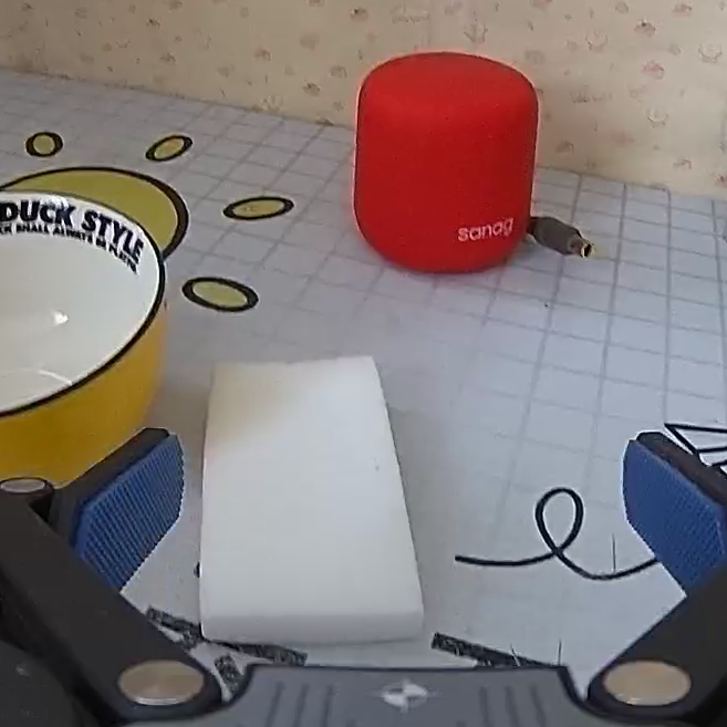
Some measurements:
Input: How wide must the gripper open to fit around the white sponge block? (Unit: mm)
Output: 58 millimeters.
Input: How far back from the lens is the red cylindrical speaker? (Unit: mm)
Output: 322 millimeters.
Input: Give your best guess for how wide the red cylindrical speaker is. (Unit: mm)
Output: 75 millimeters.
